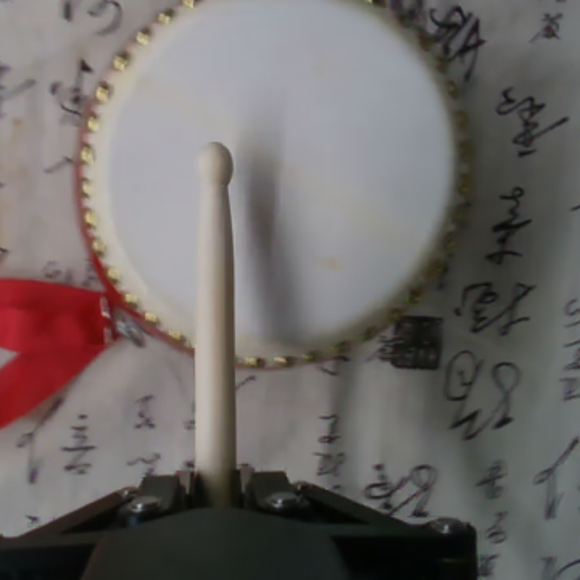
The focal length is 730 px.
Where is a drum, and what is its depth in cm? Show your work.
Pixel: (292, 79)
Edge pixels: (78, 183), (468, 183)
Apparent span = 468 - 78 = 390 px
Real span: about 16.3 cm
Distance = focal length * real span / apparent span = 730 * 16.3 / 390 = 30.5 cm
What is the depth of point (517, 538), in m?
0.43
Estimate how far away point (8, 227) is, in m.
0.41
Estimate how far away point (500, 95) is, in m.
0.41
